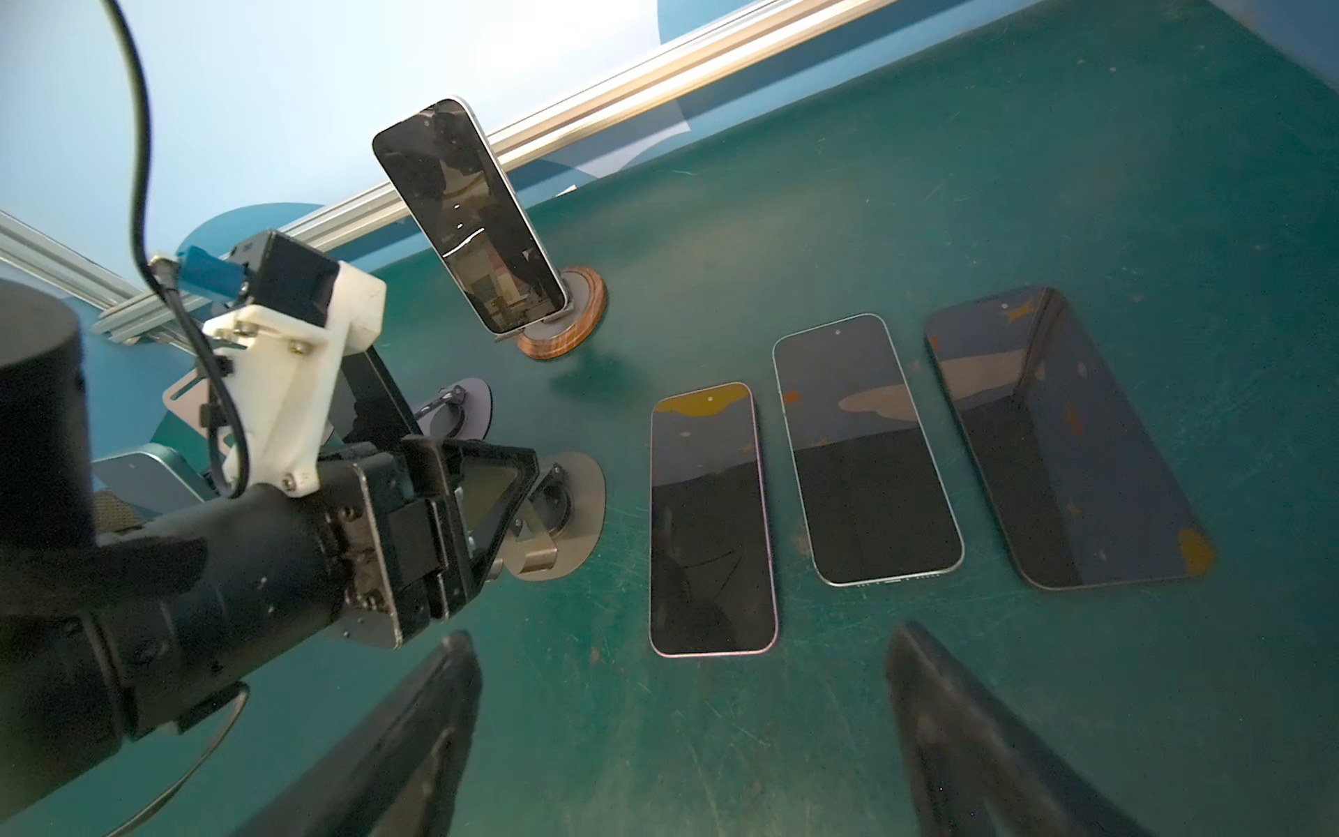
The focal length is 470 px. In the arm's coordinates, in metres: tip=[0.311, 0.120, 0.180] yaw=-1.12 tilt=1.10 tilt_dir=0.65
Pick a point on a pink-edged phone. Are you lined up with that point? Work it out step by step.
Pink-edged phone: pixel (713, 522)
Where the gripper would land if lowered vertically: (796, 693)
Offset right in the image: about -0.033 m
Offset up in the image: about 0.081 m
Image right, in the arm's axes = (cos(yaw), sin(yaw)) = (cos(-1.12), sin(-1.12)) = (0.436, -0.900)
Image up, in the arm's axes = (-sin(yaw), cos(yaw)) = (0.900, 0.436)
Move = offset right * image right + offset up * image up = -0.033 * (0.436, -0.900) + 0.081 * (0.900, 0.436) = (0.059, 0.065) m
Target = tip + move = (0.311, 0.120) + (0.059, 0.065) = (0.370, 0.185) m
Distance to move = sqrt(0.059^2 + 0.065^2) = 0.088 m
Lined up (within 0.02 m)? 0.088 >= 0.02, so no
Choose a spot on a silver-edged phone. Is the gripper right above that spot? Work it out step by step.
Silver-edged phone: pixel (865, 448)
Where the gripper would land if lowered vertically: (796, 693)
Offset right in the image: about 0.056 m
Offset up in the image: about 0.107 m
Image right, in the arm's axes = (cos(yaw), sin(yaw)) = (cos(-1.12), sin(-1.12)) = (0.436, -0.900)
Image up, in the arm's axes = (-sin(yaw), cos(yaw)) = (0.900, 0.436)
Move = offset right * image right + offset up * image up = 0.056 * (0.436, -0.900) + 0.107 * (0.900, 0.436) = (0.121, -0.004) m
Target = tip + move = (0.311, 0.120) + (0.121, -0.004) = (0.432, 0.116) m
Distance to move = sqrt(0.121^2 + (-0.004)^2) = 0.121 m
Lined up (within 0.02 m)? 0.121 >= 0.02, so no
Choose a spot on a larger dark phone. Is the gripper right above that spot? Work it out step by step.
Larger dark phone: pixel (1057, 434)
Where the gripper would land if lowered vertically: (796, 693)
Offset right in the image: about 0.144 m
Offset up in the image: about 0.098 m
Image right, in the arm's axes = (cos(yaw), sin(yaw)) = (cos(-1.12), sin(-1.12)) = (0.436, -0.900)
Image up, in the arm's axes = (-sin(yaw), cos(yaw)) = (0.900, 0.436)
Move = offset right * image right + offset up * image up = 0.144 * (0.436, -0.900) + 0.098 * (0.900, 0.436) = (0.151, -0.087) m
Target = tip + move = (0.311, 0.120) + (0.151, -0.087) = (0.462, 0.033) m
Distance to move = sqrt(0.151^2 + (-0.087)^2) = 0.174 m
Lined up (within 0.02 m)? 0.174 >= 0.02, so no
